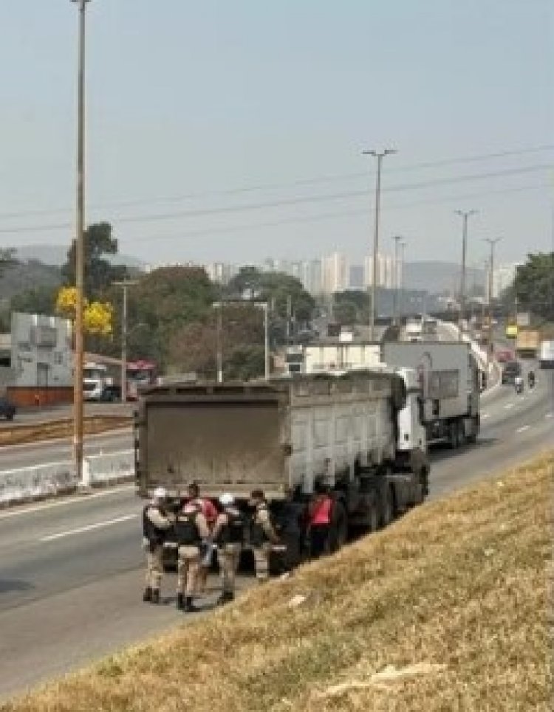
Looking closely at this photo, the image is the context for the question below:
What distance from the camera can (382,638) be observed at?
10266 mm

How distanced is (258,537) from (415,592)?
7297 mm

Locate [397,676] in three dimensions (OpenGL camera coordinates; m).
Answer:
(0.78, -2.09, -8.79)

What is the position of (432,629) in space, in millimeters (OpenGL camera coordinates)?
(1121, -1975, -9719)

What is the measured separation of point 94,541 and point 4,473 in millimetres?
8063

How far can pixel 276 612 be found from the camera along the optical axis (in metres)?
14.2

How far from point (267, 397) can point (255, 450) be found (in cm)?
82

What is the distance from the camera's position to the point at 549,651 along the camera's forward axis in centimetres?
788

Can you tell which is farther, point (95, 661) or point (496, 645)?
point (95, 661)

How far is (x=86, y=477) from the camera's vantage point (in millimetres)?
35875

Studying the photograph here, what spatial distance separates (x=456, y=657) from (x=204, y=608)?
30.0 feet

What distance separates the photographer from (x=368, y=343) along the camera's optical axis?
38.1 m

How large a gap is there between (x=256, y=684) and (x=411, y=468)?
17617 millimetres

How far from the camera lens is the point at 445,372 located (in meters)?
43.1

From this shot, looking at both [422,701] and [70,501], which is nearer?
[422,701]

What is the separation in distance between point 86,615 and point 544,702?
36.3 ft

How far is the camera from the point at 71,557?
2295 centimetres

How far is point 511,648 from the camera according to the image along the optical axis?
27.1 feet

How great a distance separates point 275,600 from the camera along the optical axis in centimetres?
1530

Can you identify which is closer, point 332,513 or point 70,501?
point 332,513

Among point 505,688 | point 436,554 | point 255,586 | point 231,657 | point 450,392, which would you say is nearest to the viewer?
point 505,688

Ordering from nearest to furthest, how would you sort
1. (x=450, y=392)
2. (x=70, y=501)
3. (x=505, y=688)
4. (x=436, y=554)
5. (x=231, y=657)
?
(x=505, y=688) < (x=231, y=657) < (x=436, y=554) < (x=70, y=501) < (x=450, y=392)

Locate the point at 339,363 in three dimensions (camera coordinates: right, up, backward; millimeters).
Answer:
(1749, -207, -37781)
